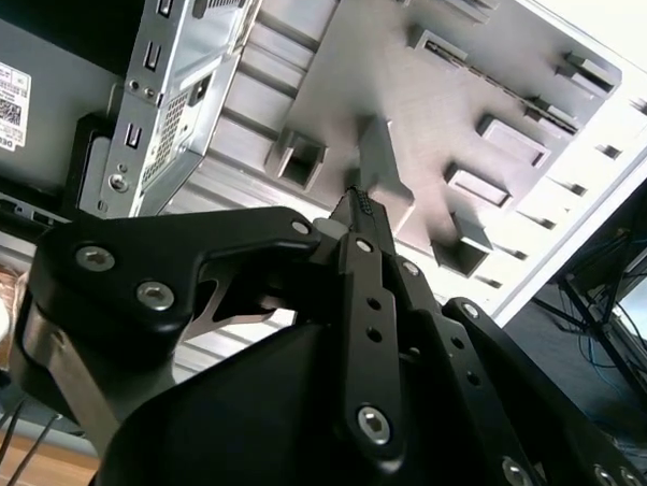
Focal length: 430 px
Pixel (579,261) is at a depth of 129 centimeters.
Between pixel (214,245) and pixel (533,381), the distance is 8 centimeters.
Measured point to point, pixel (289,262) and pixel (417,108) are 26 centimeters apart.
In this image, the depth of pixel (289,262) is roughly 11 centimeters.
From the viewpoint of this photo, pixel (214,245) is 10 centimeters away.
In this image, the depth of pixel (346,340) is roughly 8 centimeters.
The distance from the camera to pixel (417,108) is 34 centimeters.
